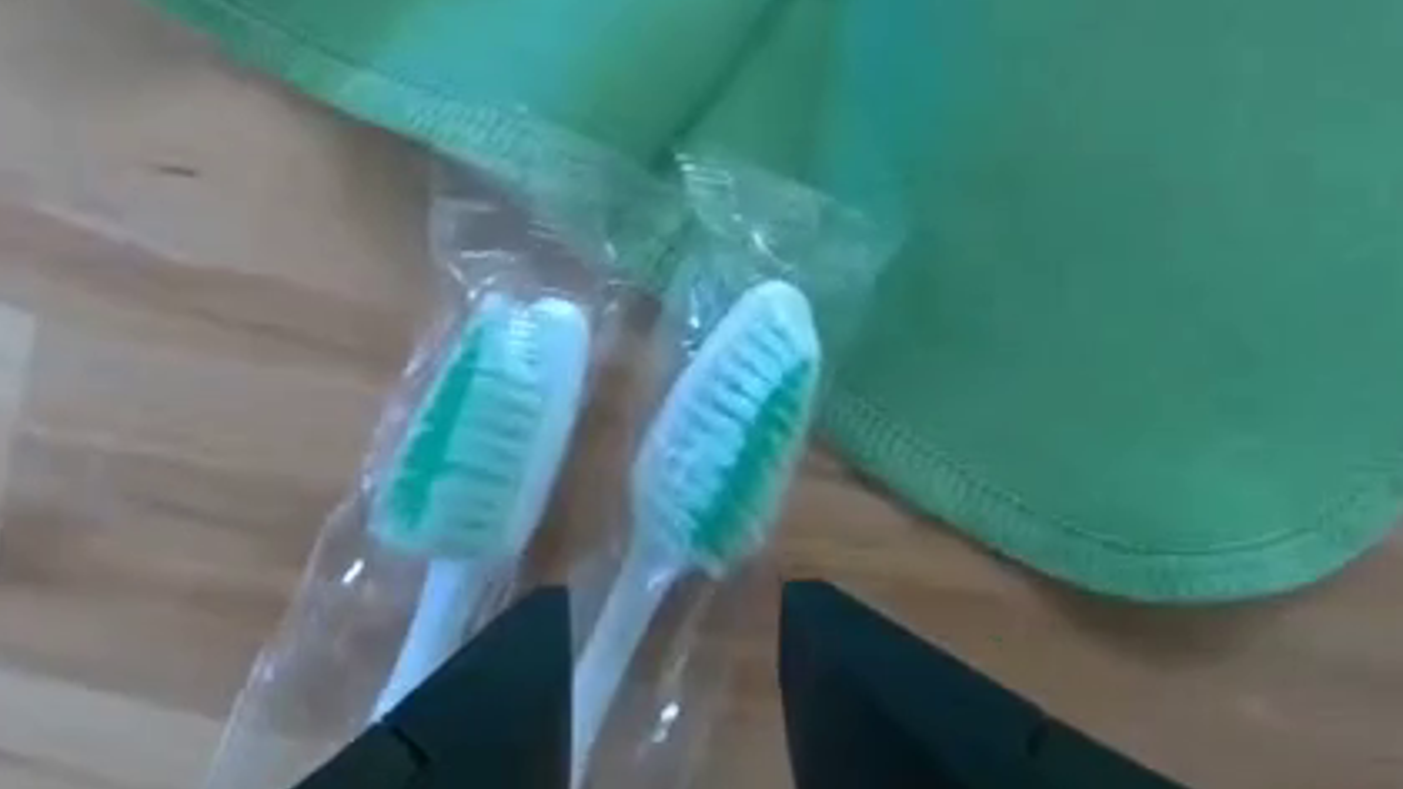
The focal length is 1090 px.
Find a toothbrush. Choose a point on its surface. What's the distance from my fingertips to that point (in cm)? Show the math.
Where the fingertips would meet: pixel (695, 617), depth ≈ 10.9 cm
Toothbrush: pixel (476, 466), depth ≈ 11.7 cm
Forward = object depth - fingertip depth = 11.7 - 10.9 = 0.8 cm
Right of the fingertips ≈ -2.3 cm
Down from the fingertips ≈ -1.5 cm
Straight-line distance = √(forward² + right² + down²) = √(0.8² + (-2.3)² + (-1.5)²) = 2.9 cm
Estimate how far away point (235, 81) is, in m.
0.130
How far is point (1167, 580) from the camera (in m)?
0.122
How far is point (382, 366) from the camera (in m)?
0.130
